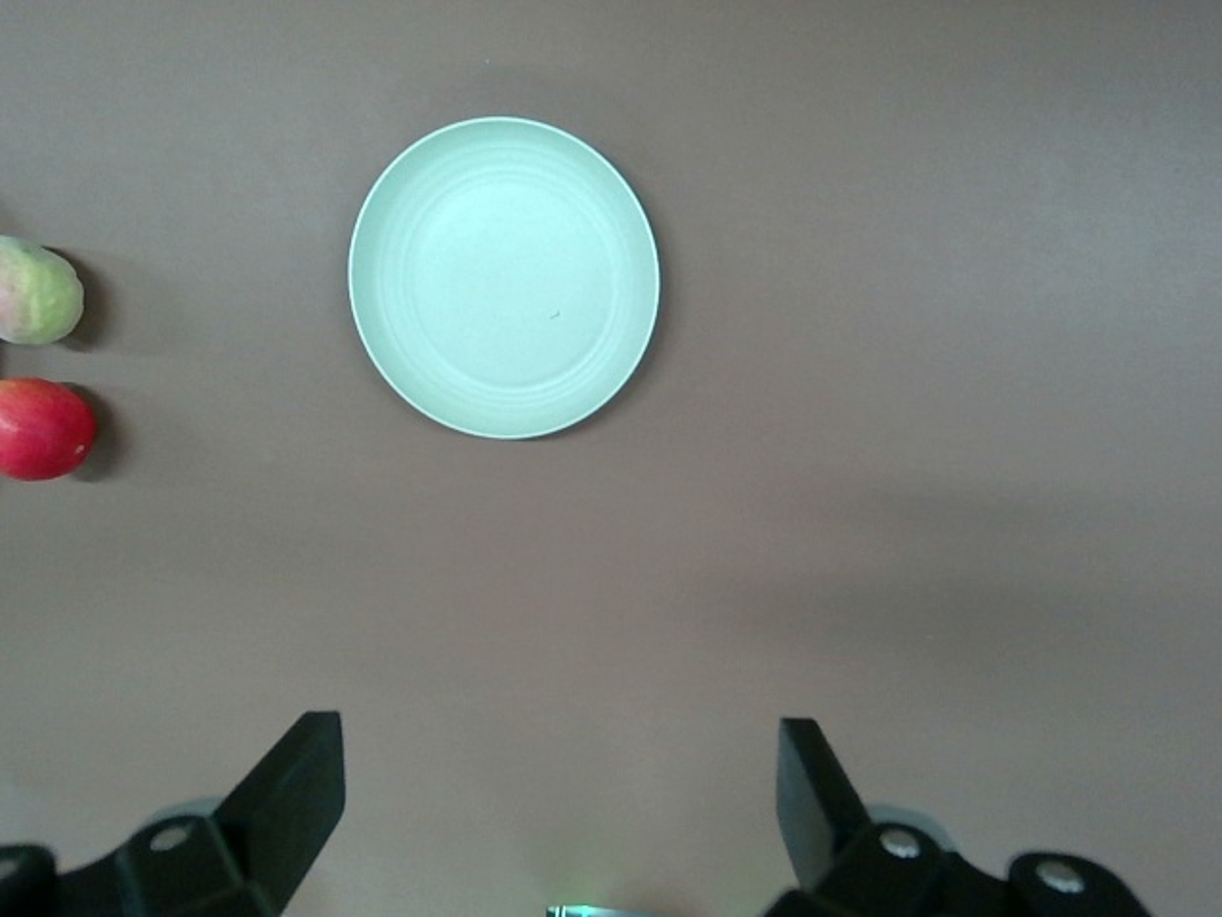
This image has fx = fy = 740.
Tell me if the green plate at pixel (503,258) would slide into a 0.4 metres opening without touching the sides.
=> Yes
